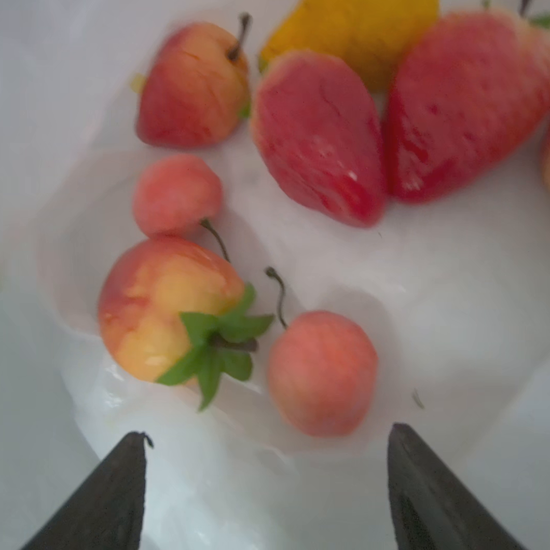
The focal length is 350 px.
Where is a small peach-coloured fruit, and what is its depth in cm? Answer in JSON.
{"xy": [179, 188], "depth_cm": 16.5}
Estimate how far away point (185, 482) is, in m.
0.140
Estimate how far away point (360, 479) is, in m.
0.128
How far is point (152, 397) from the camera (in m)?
0.156
